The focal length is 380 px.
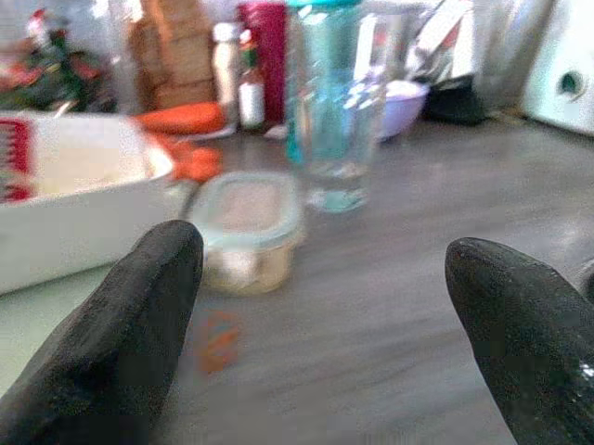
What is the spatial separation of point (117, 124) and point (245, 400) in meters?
0.197

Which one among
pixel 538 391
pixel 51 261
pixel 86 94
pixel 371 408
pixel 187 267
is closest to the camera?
pixel 538 391

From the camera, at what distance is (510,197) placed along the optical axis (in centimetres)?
34.5

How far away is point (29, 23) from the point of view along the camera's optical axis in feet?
1.353

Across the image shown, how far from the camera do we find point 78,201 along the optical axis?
7.09 inches

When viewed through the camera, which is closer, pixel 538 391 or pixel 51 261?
pixel 538 391

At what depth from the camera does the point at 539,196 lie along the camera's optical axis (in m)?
0.349

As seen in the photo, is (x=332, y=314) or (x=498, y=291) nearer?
(x=498, y=291)

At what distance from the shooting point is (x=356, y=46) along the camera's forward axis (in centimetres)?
28.5

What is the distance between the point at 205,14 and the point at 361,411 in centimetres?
51.4

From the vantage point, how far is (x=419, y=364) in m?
0.183

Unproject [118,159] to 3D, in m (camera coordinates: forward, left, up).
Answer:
(0.233, 0.112, 0.039)

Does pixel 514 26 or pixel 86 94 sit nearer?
pixel 86 94

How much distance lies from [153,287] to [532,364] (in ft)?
0.223

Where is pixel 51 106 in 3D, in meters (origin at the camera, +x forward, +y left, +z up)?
(0.424, 0.279, 0.132)

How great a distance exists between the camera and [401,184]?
372mm

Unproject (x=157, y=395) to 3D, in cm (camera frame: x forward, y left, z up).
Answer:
(7.0, 2.6, -3.2)

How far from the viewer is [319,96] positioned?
0.293 meters

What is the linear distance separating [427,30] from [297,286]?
0.509 m

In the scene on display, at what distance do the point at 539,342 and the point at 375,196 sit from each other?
289 millimetres

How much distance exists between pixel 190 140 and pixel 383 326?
378 millimetres

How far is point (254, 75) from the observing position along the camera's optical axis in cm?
49.1

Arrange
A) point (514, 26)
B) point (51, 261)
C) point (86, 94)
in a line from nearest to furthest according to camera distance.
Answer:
point (51, 261) < point (86, 94) < point (514, 26)
